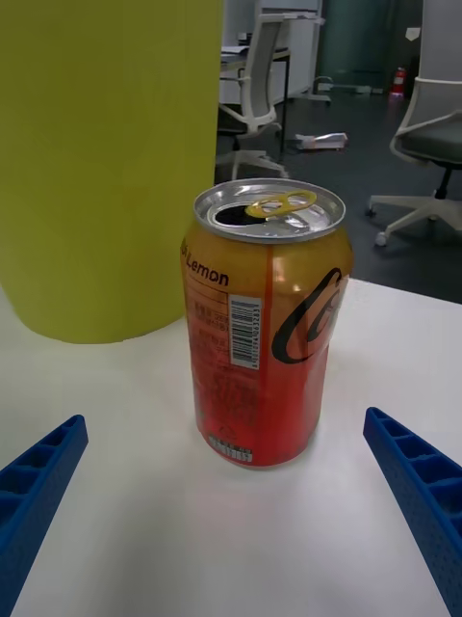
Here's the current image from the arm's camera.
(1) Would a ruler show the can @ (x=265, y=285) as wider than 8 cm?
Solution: No
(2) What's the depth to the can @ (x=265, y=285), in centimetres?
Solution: 12.1 cm
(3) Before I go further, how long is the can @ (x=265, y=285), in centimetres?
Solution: 13.0 cm
